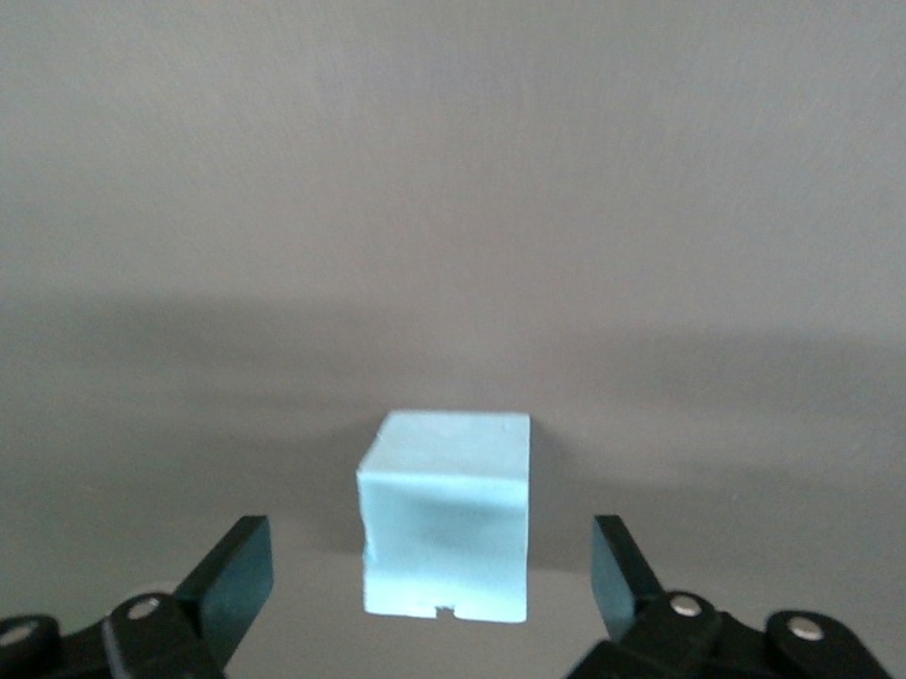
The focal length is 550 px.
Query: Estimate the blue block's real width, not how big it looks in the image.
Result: 5.4 centimeters.
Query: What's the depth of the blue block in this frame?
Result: 17.2 centimeters.
